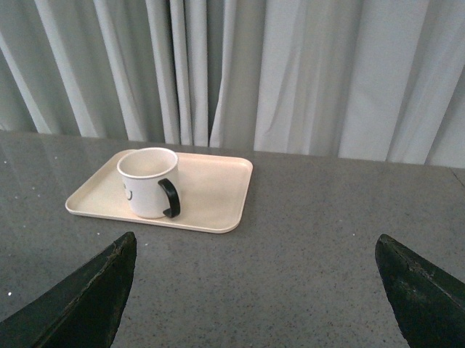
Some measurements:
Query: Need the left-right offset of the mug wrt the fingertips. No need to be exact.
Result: 13 cm left.
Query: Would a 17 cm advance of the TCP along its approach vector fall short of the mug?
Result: Yes.
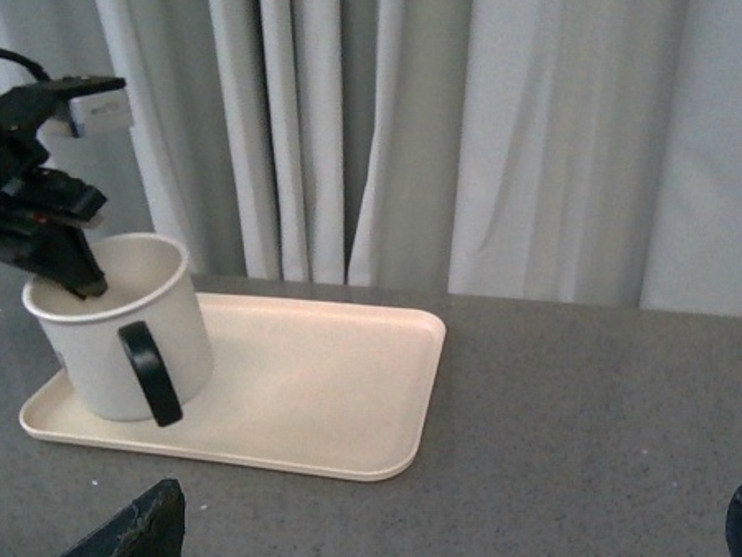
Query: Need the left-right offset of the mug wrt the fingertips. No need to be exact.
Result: 18 cm left.
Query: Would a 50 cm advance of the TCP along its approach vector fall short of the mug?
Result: No.
